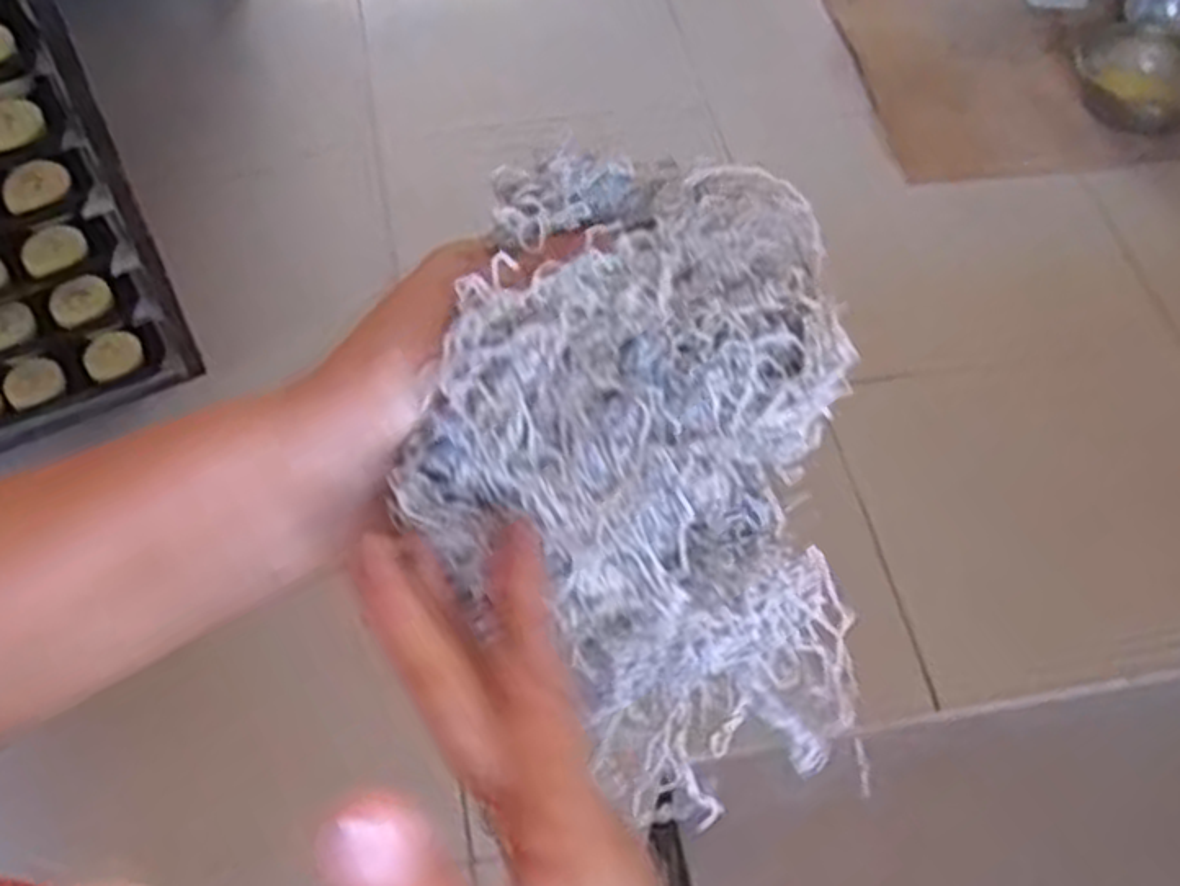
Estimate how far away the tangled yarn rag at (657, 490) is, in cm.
37.7
